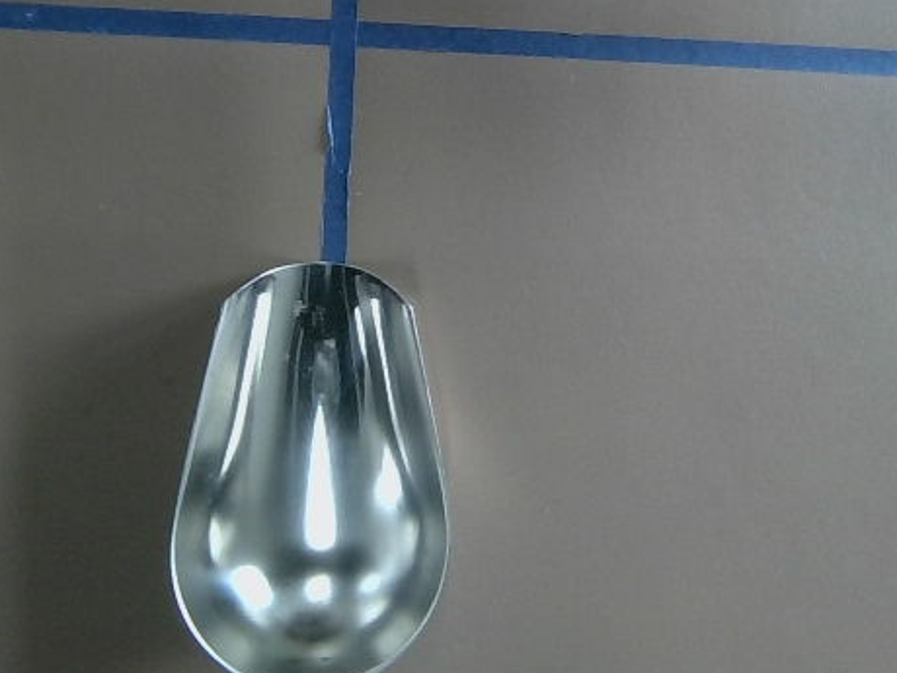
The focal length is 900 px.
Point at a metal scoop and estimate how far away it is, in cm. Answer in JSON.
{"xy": [309, 527], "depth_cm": 33.3}
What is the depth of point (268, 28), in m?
0.347
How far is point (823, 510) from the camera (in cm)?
37.0
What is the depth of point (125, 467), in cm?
35.2
